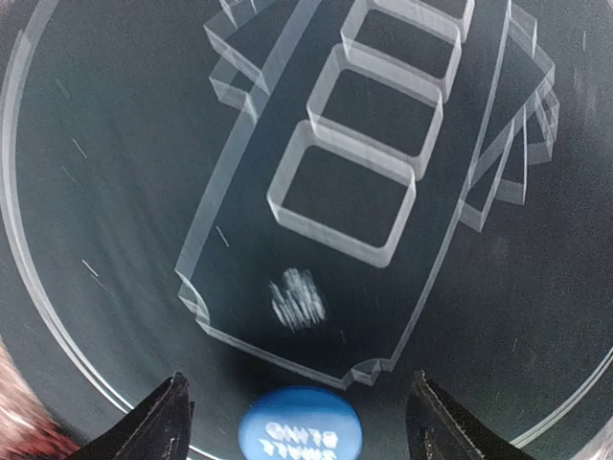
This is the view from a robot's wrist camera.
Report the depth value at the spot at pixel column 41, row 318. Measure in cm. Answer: 11.4 cm
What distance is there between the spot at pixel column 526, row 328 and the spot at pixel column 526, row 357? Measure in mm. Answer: 15 mm
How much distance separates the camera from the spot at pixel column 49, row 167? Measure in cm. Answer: 11.3 cm
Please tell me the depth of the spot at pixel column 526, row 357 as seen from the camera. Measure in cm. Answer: 11.3 cm
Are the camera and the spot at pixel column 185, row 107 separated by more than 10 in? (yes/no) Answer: no
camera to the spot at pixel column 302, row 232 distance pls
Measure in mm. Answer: 113 mm
